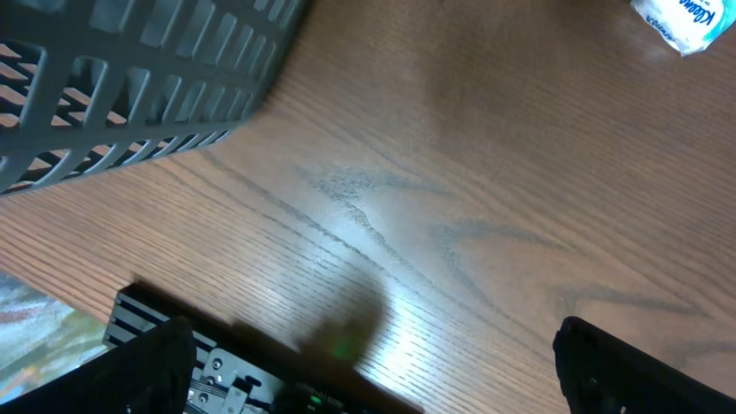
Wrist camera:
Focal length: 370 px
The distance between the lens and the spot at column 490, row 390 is 33cm.
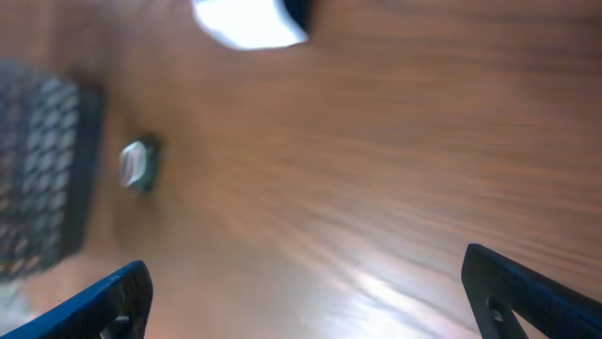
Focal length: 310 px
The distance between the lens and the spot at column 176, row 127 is 41cm.
